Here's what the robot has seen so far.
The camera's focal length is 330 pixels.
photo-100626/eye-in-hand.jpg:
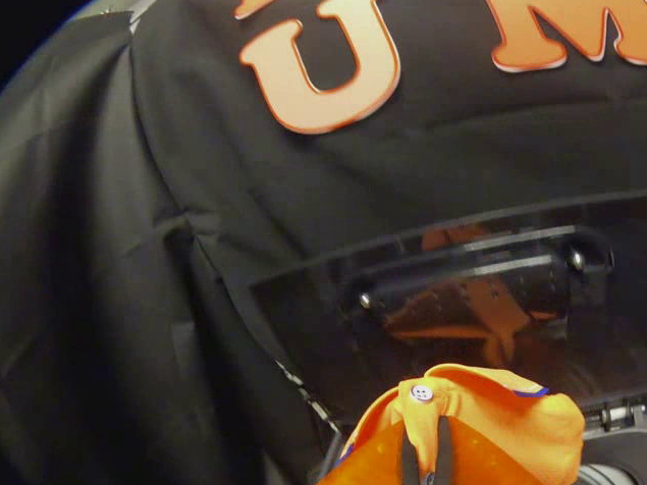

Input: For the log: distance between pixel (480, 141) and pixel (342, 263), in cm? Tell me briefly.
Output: The distance from pixel (480, 141) to pixel (342, 263) is 39.3 cm.
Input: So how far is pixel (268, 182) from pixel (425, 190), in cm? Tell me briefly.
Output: Straight-line distance, pixel (268, 182) to pixel (425, 190): 35.7 cm.
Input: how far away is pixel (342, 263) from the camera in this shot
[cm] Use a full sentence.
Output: Seen from the camera, pixel (342, 263) lies at a depth of 26.4 cm.
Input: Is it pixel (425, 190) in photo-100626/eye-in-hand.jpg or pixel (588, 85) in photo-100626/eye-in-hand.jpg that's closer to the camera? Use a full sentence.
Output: Between pixel (588, 85) in photo-100626/eye-in-hand.jpg and pixel (425, 190) in photo-100626/eye-in-hand.jpg, the nearer to the camera turns out to be pixel (588, 85) in photo-100626/eye-in-hand.jpg.
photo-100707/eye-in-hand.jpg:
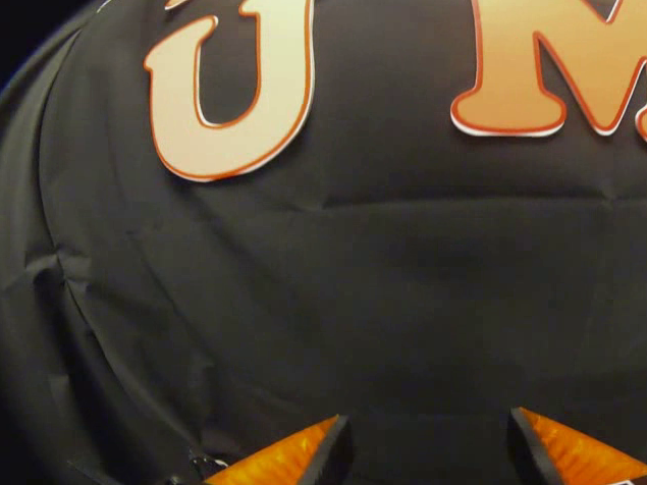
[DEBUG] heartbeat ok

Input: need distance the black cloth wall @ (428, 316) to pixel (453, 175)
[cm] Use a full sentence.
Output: The direct distance between the black cloth wall @ (428, 316) and pixel (453, 175) works out to 20.8 cm.
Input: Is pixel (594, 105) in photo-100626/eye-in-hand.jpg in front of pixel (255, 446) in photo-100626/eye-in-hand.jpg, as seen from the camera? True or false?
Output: true
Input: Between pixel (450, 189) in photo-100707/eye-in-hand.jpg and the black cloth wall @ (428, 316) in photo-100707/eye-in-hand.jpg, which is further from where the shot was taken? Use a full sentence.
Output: Between pixel (450, 189) in photo-100707/eye-in-hand.jpg and the black cloth wall @ (428, 316) in photo-100707/eye-in-hand.jpg, the one that lies farther from the camera is the black cloth wall @ (428, 316) in photo-100707/eye-in-hand.jpg.
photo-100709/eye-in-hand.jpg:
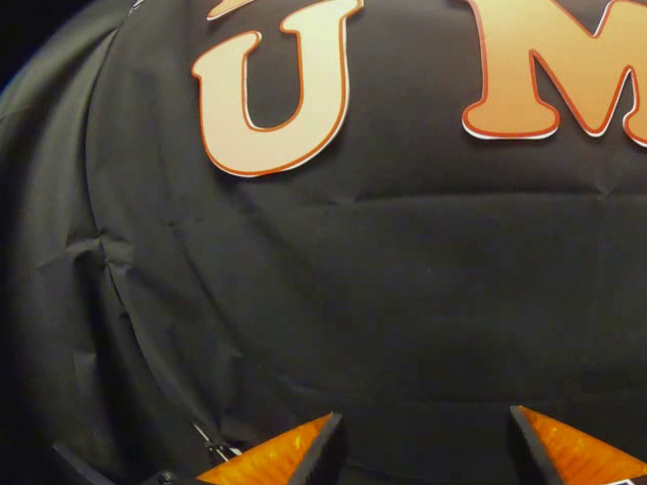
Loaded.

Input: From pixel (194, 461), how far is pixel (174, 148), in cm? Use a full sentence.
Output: The segment joining pixel (194, 461) and pixel (174, 148) has a length of 92.7 cm.
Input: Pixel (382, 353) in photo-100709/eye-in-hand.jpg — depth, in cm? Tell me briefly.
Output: The depth of pixel (382, 353) in photo-100709/eye-in-hand.jpg is 52.3 cm.
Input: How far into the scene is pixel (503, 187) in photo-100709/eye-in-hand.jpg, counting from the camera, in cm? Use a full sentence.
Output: Seen from the camera, pixel (503, 187) in photo-100709/eye-in-hand.jpg lies at a depth of 37.6 cm.
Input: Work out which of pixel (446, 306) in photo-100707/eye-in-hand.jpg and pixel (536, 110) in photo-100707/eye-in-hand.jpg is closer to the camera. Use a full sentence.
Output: Between pixel (536, 110) in photo-100707/eye-in-hand.jpg and pixel (446, 306) in photo-100707/eye-in-hand.jpg, the nearer to the camera turns out to be pixel (536, 110) in photo-100707/eye-in-hand.jpg.
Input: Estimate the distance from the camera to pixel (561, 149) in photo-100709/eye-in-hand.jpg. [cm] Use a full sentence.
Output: Along the camera's viewing axis, pixel (561, 149) in photo-100709/eye-in-hand.jpg is 32.9 cm out.
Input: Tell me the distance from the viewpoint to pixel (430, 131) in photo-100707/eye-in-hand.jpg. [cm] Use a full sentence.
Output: Pixel (430, 131) in photo-100707/eye-in-hand.jpg has a depth from the camera of 33.1 cm.
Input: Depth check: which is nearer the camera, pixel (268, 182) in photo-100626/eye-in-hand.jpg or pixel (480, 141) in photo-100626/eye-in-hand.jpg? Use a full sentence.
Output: When pixel (268, 182) in photo-100626/eye-in-hand.jpg and pixel (480, 141) in photo-100626/eye-in-hand.jpg are compared by distance to the camera, the closer is pixel (480, 141) in photo-100626/eye-in-hand.jpg.
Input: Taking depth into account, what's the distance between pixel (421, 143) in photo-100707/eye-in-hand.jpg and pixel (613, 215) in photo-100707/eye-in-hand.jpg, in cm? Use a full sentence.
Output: Going straight from pixel (421, 143) in photo-100707/eye-in-hand.jpg to pixel (613, 215) in photo-100707/eye-in-hand.jpg covers 24.7 cm.
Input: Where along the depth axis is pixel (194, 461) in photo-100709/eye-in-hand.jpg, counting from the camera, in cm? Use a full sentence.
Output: Pixel (194, 461) in photo-100709/eye-in-hand.jpg has a depth from the camera of 73.7 cm.
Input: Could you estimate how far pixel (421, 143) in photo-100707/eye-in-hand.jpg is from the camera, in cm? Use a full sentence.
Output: Pixel (421, 143) in photo-100707/eye-in-hand.jpg lies at roughly 33.9 cm from the camera.
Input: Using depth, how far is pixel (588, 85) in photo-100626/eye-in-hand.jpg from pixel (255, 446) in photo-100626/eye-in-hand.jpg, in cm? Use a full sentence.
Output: From pixel (588, 85) in photo-100626/eye-in-hand.jpg to pixel (255, 446) in photo-100626/eye-in-hand.jpg it is 129.5 cm.
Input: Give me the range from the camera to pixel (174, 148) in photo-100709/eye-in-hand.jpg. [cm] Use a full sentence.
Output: The range from the camera to pixel (174, 148) in photo-100709/eye-in-hand.jpg is 60.5 cm.
